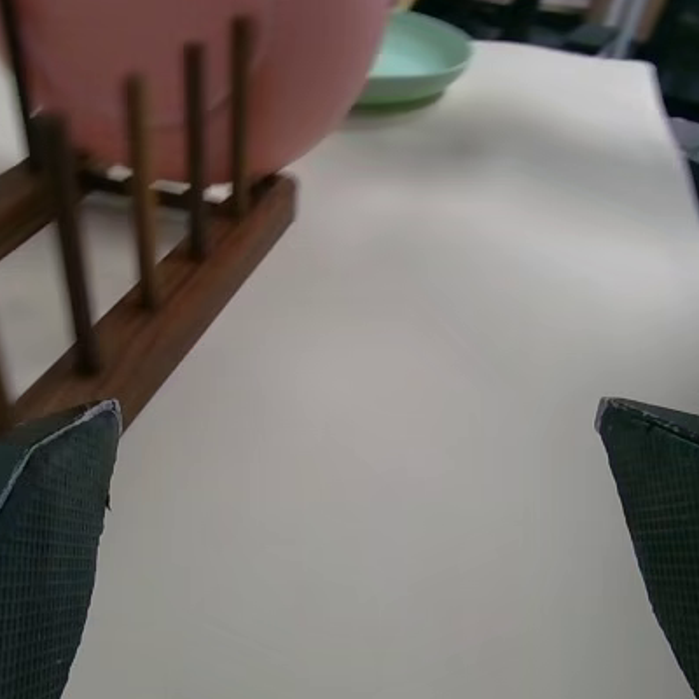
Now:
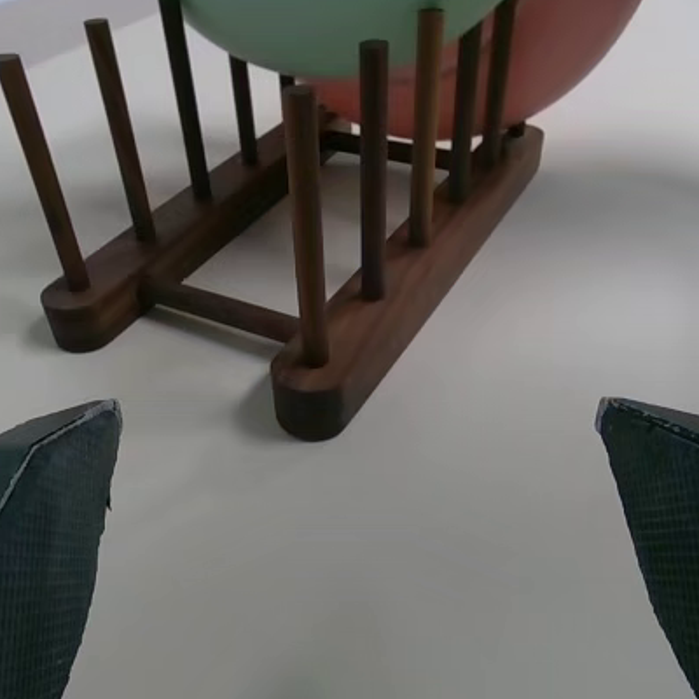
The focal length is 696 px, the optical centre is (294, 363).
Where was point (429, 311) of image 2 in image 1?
[159, 379]
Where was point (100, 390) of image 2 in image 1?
out of view
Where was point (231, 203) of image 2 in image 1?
out of view
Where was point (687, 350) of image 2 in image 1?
[408, 415]
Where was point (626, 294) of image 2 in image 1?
[359, 355]
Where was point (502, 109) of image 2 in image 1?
[245, 162]
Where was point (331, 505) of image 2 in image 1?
hidden
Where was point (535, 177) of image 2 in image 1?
[290, 226]
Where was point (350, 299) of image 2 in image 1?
[62, 375]
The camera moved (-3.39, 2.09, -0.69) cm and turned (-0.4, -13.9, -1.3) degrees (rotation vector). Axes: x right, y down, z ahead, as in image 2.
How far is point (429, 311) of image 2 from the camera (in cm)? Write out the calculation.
Match in image 1: (159, 379)
Lens distortion: small
With the camera's turn undone = (159, 379) rotated by (0.4, 13.9, 1.3) degrees = (329, 373)
Disparity in x = 329 - 429 = -100 px
Pixels from centre = 329 - 294 = 35 px
Depth = (focal length · move right - pixels from centre · move ahead) / disparity = (696 · (-3.39) - 35 · (-0.69)) / (-100) = (-2359.44 - (-24.15)) / (-100) = -2335.29 / (-100) = 23.4 cm
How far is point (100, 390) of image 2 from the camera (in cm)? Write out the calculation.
Match in image 1: out of view, so can't triangulate
Depth ≈ 22.1 cm
